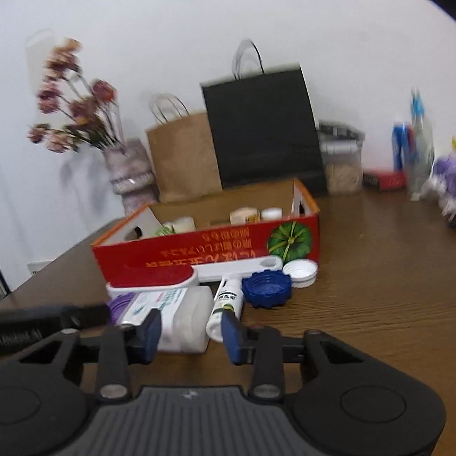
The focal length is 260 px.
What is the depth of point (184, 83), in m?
0.641
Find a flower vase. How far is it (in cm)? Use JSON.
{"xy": [131, 172], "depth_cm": 70.6}
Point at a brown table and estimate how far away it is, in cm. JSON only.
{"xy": [384, 298], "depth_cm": 21.6}
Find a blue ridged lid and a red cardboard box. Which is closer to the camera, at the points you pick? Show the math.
Blue ridged lid: at (266, 288), depth ≈ 26.3 cm
Red cardboard box: at (208, 246), depth ≈ 33.3 cm
Comparison: 26.3 < 33.3
Answer: blue ridged lid
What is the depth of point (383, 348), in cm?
16.7
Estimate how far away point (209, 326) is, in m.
0.232
